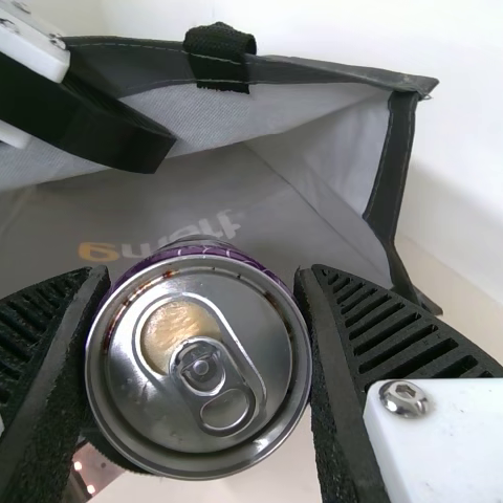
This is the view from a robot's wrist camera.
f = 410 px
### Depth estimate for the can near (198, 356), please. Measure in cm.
9.5

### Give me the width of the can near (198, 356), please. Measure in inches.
2.1

